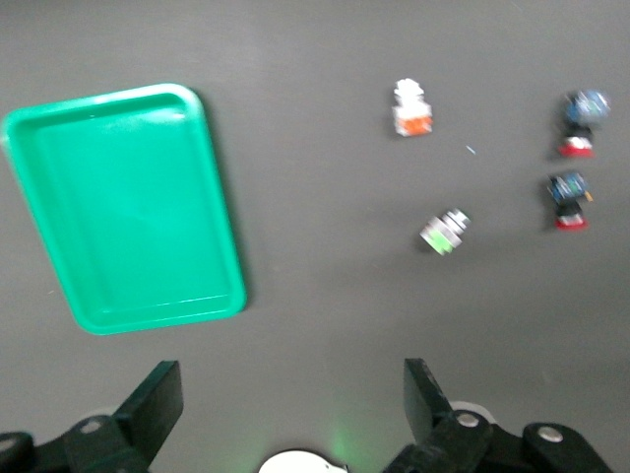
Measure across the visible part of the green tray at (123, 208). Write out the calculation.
True size: about 33.2 cm
Edge pixels: (96, 96), (150, 328)
Size in the image = sqrt((150 - 96)^2 + (328 - 96)^2) = 238 px
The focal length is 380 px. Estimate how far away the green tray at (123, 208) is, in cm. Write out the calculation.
Depth = focal length * true size / size in the image = 380 * 33.2 / 238 = 53.0 cm
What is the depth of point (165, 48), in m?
0.483
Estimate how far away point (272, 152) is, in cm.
52.3
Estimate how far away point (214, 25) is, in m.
0.475
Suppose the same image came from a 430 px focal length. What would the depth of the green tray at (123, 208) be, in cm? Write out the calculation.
Depth = focal length * true size / size in the image = 430 * 33.2 / 238 = 60.0 cm
